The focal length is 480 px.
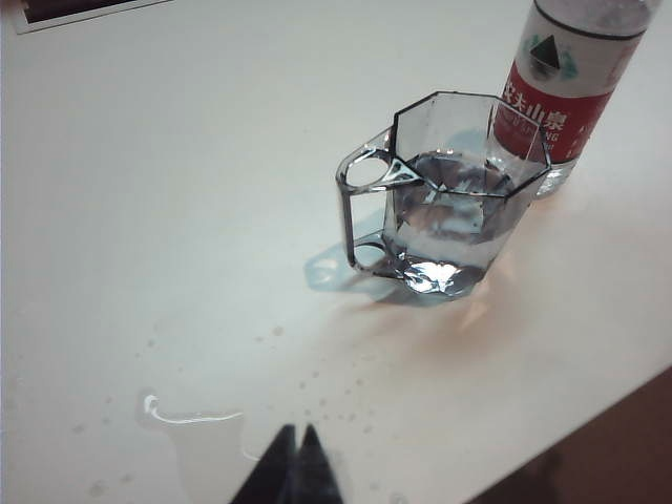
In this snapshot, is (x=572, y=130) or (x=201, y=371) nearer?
(x=201, y=371)

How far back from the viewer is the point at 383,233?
0.960 ft

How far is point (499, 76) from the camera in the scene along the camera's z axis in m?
0.452

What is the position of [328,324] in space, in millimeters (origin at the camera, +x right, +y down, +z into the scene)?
(-10, 44, 292)

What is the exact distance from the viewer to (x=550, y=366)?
0.279m

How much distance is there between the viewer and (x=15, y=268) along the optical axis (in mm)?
310

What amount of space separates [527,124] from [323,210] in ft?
0.495

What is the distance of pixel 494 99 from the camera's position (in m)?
0.256

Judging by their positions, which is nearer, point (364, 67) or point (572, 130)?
point (572, 130)

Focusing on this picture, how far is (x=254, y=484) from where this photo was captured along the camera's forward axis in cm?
7.9

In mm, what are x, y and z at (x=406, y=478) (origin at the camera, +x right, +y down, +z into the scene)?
(31, 114, 242)

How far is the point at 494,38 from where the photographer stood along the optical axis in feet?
1.617

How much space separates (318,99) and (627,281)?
28.3cm

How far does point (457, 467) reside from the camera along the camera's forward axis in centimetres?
24.5

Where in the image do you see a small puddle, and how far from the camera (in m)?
[194,431], 0.253 m

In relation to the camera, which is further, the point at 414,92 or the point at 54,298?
the point at 414,92

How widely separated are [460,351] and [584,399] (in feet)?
0.233

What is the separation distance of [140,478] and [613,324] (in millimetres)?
282

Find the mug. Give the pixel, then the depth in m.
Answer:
(452, 193), 0.225 m
